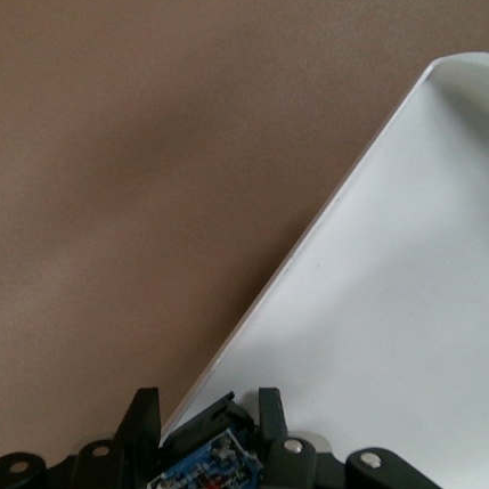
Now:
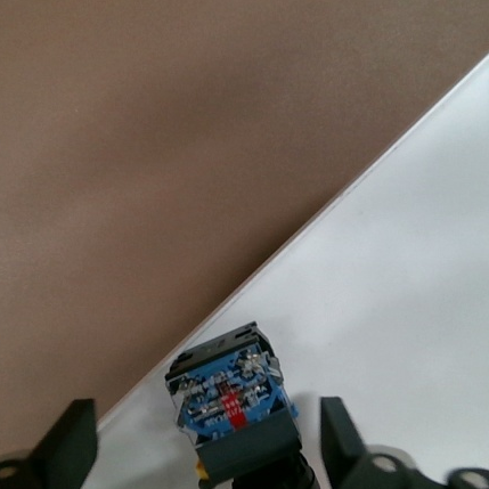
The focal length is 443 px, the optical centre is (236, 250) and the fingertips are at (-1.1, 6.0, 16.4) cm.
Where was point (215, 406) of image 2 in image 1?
out of view
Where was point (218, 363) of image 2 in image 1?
[194, 456]
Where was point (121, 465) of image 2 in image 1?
out of view
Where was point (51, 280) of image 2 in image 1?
[46, 352]
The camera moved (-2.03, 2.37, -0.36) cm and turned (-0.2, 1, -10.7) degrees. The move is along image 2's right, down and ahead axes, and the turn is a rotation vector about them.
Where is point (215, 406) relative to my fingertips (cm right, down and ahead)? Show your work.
Same point in image 1: out of view, so can't triangulate
Estimated depth ≈ 14.0 cm
Right of the camera = (x - centre x) × depth / focal length = (215 - 236) × 14.0 / 443 = -0.7 cm
Down from the camera = (y - centre y) × depth / focal length = (406 - 250) × 14.0 / 443 = 4.9 cm
Offset = (right, down, depth) - fingertips = (-0.7, 4.9, 14.0) - (-1.1, 6.0, 16.4) = (0.4, -1.1, -2.4) cm
Between the fingers? maybe
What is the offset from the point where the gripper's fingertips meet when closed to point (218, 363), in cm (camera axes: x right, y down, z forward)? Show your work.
Same point in image 1: (194, 456)
Lens distortion: small
Corrected for the turn = (194, 456) rotated by (0.2, -1, 10.7) degrees = (149, 443)
Disparity in y = 443 - 363 = 80 px
Pixels from centre = 443 - 250 = 193 px
Depth = (focal length × move down - pixels from centre × move ahead) / disparity = (443 × 2.37 - 193 × (-0.36)) / 80 = (1049.91 - (-69.48)) / 80 = 1119.39 / 80 = 14.0 cm
Right of the camera = (x - centre x) × depth / focal length = (218 - 236) × 14.0 / 443 = -0.6 cm
Down from the camera = (y - centre y) × depth / focal length = (363 - 250) × 14.0 / 443 = 3.6 cm
Offset = (right, down, depth) - fingertips = (-0.6, 3.6, 14.0) - (-1.1, 6.0, 16.4) = (0.5, -2.4, -2.4) cm
Between the fingers? no
